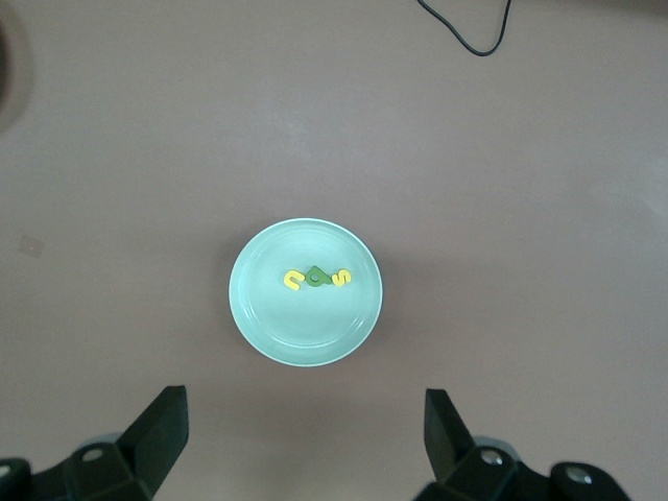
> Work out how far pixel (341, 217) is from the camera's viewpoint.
around 53.6cm
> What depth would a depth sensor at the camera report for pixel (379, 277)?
around 52.5cm
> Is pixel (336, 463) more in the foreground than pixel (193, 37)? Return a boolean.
false
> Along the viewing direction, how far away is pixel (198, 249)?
around 53.5cm
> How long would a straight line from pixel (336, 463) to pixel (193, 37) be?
around 61.2cm
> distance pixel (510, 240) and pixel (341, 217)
around 23.4cm
